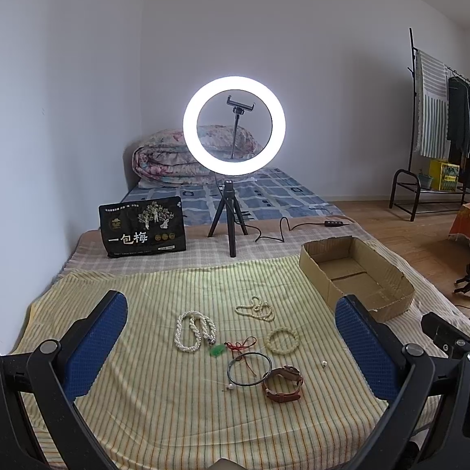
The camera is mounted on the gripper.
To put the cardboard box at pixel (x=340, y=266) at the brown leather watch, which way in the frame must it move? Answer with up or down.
down
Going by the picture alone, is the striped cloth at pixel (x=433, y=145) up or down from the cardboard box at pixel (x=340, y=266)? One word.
up
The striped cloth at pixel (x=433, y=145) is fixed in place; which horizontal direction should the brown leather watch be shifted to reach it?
right
